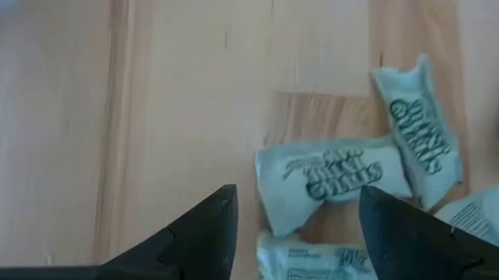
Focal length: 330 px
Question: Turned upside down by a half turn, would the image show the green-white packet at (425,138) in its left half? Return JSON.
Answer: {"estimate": "yes"}

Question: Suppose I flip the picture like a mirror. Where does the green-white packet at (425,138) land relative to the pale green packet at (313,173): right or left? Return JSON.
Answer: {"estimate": "left"}

